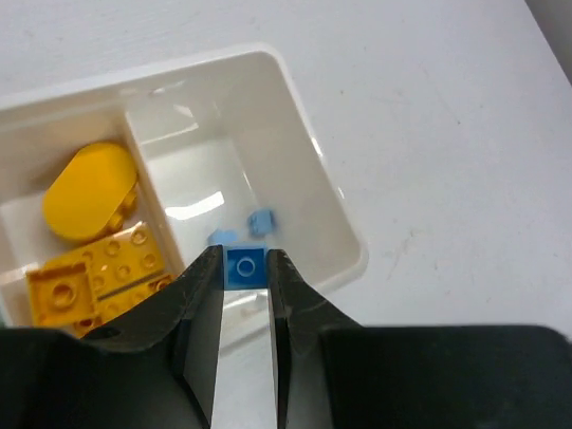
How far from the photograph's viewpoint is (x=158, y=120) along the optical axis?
0.251 metres

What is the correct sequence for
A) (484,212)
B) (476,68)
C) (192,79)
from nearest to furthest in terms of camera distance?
(192,79) → (484,212) → (476,68)

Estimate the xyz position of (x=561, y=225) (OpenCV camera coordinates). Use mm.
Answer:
(272, 11, 415)

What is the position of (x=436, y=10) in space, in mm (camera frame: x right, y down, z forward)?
(152, -208, 422)

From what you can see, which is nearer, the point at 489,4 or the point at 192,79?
the point at 192,79

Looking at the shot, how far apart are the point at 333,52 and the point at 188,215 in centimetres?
19.8

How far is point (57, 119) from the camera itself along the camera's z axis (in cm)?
20.3

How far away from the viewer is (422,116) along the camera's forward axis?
1.262 ft

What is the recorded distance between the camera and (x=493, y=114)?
1.366ft

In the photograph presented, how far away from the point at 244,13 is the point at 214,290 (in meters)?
0.301

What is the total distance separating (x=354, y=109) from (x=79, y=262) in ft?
0.825

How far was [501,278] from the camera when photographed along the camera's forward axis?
375 millimetres

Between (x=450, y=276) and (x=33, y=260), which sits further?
(x=450, y=276)

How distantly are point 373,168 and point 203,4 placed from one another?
19.4cm

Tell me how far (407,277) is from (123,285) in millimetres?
220

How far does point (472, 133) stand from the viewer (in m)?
0.401

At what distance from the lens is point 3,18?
0.903ft

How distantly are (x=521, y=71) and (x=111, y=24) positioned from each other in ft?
1.336

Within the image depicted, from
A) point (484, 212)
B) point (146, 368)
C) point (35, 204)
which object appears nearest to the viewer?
point (146, 368)

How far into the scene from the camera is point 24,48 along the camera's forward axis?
27.6 cm

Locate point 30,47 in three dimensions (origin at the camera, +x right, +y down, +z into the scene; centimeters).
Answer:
(-17.8, -11.7, 27.7)

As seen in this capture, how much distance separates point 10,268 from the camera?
0.218m

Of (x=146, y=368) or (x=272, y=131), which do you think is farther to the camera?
(x=272, y=131)
